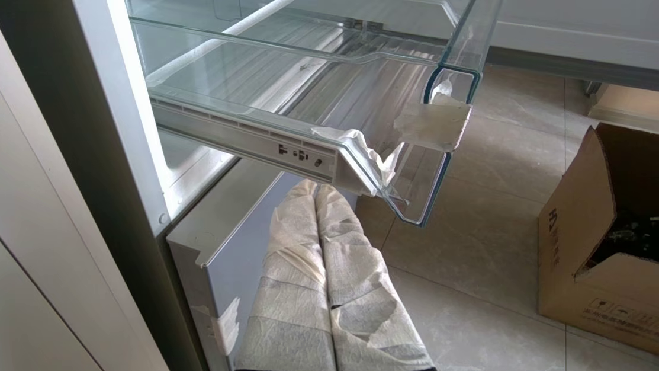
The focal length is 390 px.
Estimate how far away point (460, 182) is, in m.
1.659
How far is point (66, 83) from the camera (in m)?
0.265
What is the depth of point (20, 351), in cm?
29.7
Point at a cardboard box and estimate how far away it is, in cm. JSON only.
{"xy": [600, 298], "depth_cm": 105.8}
